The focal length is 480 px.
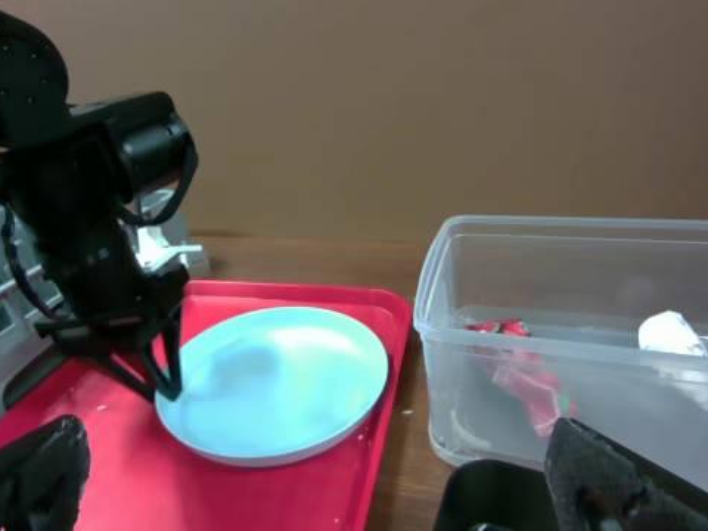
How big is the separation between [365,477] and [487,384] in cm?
9.5

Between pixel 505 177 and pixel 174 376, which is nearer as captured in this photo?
pixel 174 376

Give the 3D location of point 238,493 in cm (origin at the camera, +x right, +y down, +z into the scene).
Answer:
(-7.4, 14.5, 30.0)

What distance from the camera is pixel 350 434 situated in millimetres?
338

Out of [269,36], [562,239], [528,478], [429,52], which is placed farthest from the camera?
[269,36]

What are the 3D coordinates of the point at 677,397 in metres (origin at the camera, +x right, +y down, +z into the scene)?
(0.159, 0.065, 0.247)

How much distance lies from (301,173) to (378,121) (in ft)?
0.409

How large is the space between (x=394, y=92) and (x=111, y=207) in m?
0.374

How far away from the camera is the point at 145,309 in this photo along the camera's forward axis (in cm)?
30.0

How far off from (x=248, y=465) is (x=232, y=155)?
1.493ft

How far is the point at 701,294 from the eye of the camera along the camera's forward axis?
38.8 centimetres

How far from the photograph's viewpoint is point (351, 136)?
1.946 feet

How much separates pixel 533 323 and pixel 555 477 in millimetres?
364

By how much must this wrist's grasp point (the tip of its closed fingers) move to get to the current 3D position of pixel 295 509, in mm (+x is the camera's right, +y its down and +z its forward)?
(-28, 114, 193)

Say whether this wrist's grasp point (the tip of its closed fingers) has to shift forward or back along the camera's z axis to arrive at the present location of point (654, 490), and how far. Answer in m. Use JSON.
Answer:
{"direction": "back", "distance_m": 0.025}

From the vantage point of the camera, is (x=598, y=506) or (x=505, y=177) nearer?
(x=598, y=506)

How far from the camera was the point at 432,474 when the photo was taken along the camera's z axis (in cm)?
30.8

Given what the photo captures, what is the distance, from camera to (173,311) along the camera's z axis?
1.112ft

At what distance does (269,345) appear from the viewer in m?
0.439

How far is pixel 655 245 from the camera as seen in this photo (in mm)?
383

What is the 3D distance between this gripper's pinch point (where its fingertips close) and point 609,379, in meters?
0.210

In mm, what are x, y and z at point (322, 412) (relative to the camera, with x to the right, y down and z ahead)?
(-24, 110, 358)

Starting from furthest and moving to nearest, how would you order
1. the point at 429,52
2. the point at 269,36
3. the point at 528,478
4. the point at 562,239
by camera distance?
the point at 269,36 → the point at 429,52 → the point at 562,239 → the point at 528,478

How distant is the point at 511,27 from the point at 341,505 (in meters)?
0.471

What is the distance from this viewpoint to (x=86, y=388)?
1.311 ft

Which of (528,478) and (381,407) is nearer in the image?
(528,478)

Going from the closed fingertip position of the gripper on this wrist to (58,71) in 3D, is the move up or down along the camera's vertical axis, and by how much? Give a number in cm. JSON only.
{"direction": "up", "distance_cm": 14.4}
